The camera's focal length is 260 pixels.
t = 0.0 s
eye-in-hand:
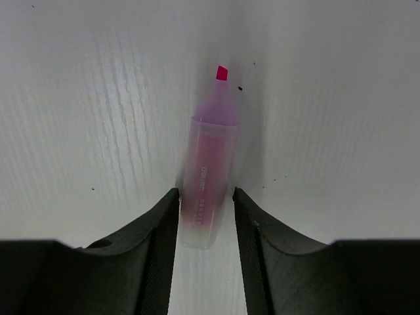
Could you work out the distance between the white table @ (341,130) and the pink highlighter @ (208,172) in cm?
Approximately 7.4 cm.
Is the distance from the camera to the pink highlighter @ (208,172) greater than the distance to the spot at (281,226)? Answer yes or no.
Yes.
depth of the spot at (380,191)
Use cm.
Approximately 15.0 cm.
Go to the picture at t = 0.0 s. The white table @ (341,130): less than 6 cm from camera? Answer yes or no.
No.
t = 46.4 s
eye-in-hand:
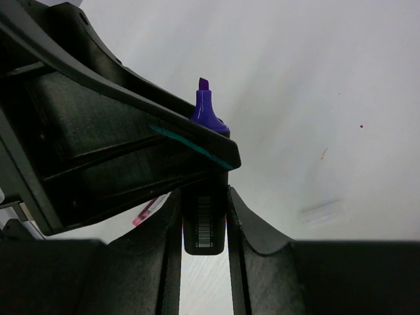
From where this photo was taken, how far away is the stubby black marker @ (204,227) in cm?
Approximately 13.2 cm.
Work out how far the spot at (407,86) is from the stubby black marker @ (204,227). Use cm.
Approximately 25.6 cm.
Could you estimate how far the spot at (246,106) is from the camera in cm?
Approximately 31.4 cm.
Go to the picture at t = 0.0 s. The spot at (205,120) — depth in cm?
Approximately 12.2 cm.
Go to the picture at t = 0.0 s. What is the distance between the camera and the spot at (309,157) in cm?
Approximately 14.2 cm.
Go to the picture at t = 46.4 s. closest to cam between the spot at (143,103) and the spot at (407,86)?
The spot at (143,103).
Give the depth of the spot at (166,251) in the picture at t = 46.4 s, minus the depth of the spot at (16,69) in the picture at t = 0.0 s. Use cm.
-5.0 cm.
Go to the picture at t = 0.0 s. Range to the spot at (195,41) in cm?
Approximately 11.9 cm.
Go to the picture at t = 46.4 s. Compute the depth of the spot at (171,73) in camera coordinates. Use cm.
Approximately 37.0 cm.
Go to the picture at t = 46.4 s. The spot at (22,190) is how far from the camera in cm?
Approximately 9.3 cm.
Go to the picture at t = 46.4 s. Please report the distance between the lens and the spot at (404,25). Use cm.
Approximately 26.6 cm.
